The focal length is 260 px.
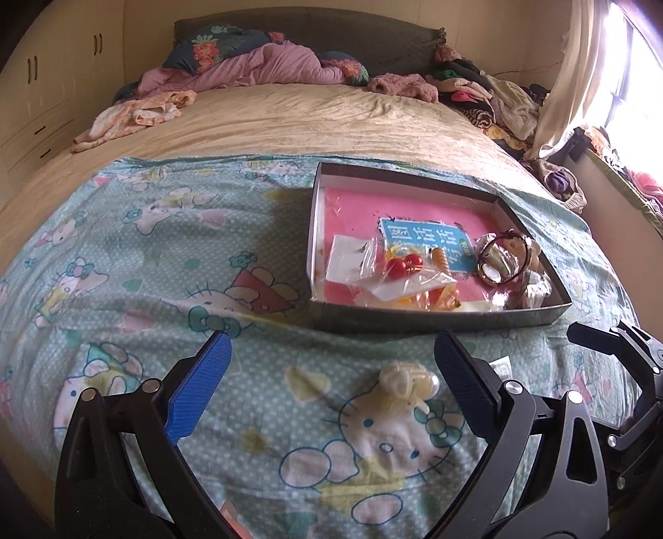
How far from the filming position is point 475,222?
13.22 inches

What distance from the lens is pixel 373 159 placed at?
42.3 cm

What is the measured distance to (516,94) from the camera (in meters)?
1.143

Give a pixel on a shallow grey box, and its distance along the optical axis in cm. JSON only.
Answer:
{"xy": [435, 321], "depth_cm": 17.9}

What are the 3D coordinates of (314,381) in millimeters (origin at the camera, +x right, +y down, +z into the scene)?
(-11, 82, 166)

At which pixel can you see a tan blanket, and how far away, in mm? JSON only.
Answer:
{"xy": [290, 120], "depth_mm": 585}

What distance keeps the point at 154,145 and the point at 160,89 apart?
80.0cm

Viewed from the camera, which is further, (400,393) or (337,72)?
(337,72)

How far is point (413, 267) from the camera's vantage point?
0.652 feet

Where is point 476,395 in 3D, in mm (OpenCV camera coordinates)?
(49, 44, 68)

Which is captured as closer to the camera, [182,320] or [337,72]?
[182,320]

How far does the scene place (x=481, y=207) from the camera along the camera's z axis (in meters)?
0.359

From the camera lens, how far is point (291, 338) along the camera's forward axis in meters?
0.177

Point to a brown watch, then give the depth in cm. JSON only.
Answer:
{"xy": [499, 257], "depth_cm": 25.6}

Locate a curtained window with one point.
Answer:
[613, 75]

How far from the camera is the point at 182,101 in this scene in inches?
29.23

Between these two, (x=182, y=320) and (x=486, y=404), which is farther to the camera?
(x=182, y=320)

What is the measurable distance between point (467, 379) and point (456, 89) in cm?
176.7

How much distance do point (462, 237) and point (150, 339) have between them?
35.5 centimetres

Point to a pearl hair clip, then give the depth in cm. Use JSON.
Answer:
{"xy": [408, 379], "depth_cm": 14.1}

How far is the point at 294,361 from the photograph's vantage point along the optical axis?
17.3cm

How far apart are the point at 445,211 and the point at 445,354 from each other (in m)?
0.296
